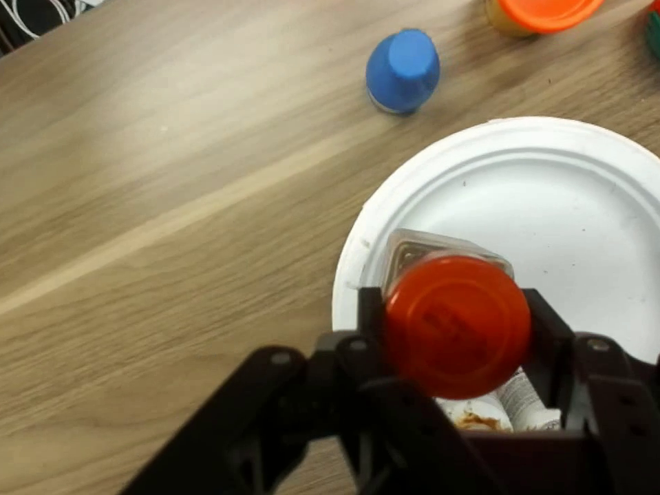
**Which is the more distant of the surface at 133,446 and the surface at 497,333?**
The surface at 133,446

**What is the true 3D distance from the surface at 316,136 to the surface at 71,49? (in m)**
0.146 m

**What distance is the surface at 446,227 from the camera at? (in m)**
0.293 m

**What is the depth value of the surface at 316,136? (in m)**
0.292 m

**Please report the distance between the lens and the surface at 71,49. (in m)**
0.294 m

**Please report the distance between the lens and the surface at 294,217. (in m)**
0.302 m

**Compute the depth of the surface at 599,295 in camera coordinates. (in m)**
0.294 m

